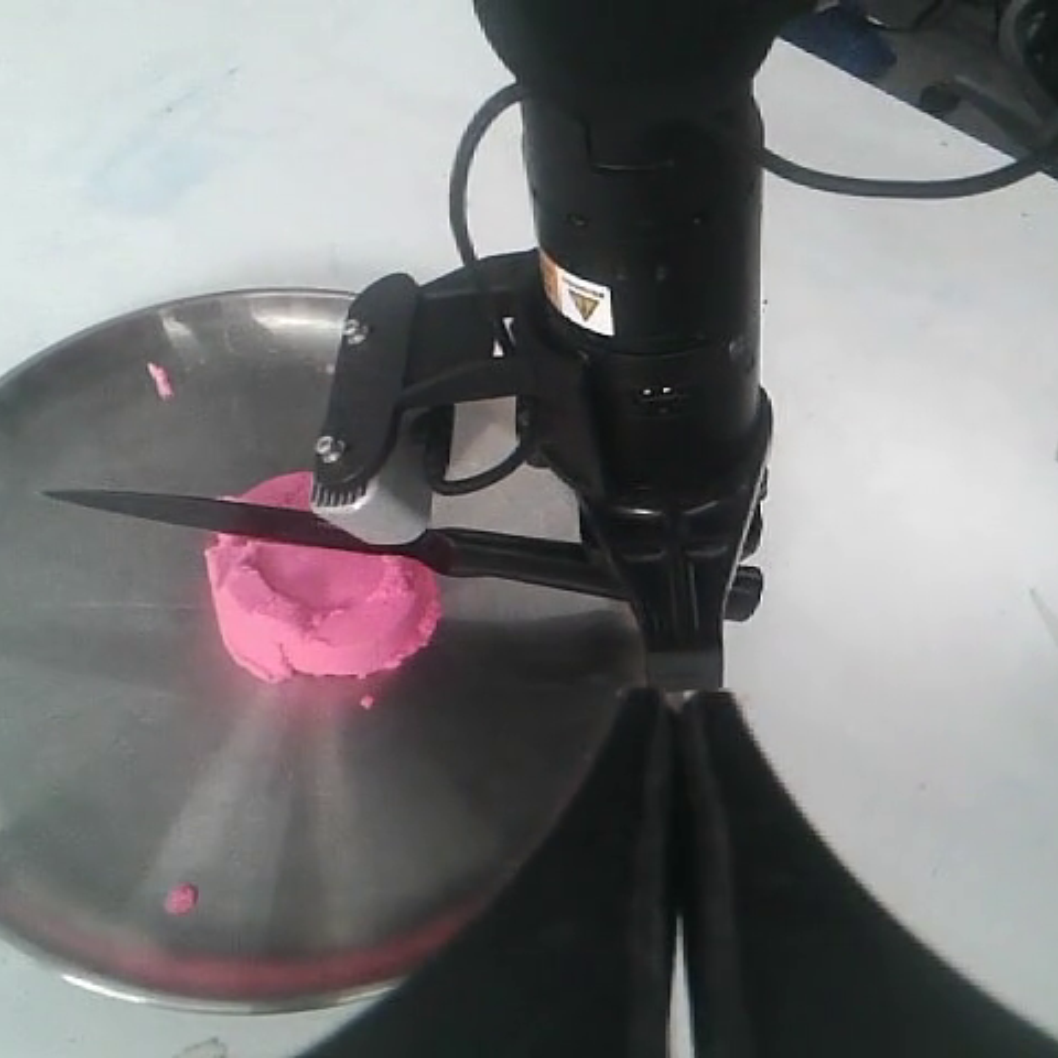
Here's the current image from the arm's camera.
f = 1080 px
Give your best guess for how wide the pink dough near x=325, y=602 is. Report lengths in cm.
That'd be about 4.0cm.
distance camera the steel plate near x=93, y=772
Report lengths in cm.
Somewhere near 32.8cm.
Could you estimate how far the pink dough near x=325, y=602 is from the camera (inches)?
The pink dough near x=325, y=602 sits about 13.7in away.
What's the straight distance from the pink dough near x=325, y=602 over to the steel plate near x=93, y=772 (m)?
Somewhere around 0.081m.
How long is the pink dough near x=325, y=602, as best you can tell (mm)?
70mm or so.
